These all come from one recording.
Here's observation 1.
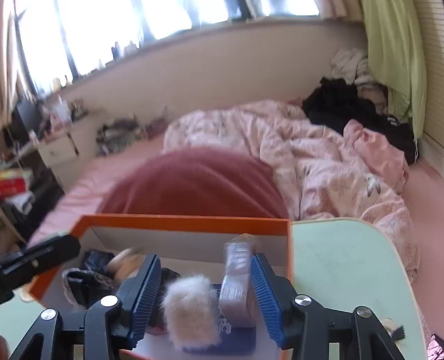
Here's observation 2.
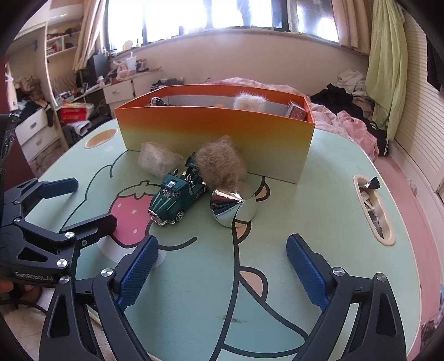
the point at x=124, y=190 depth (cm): 16.4
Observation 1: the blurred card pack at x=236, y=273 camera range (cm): 13.7
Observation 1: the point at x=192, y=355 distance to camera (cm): 13.6
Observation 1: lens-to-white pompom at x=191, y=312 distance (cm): 11.9
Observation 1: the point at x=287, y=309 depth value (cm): 6.6
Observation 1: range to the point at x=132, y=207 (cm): 29.6
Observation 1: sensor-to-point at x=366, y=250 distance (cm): 19.6
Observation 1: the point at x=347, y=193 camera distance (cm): 40.0
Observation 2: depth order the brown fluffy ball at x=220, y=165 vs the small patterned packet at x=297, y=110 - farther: small patterned packet
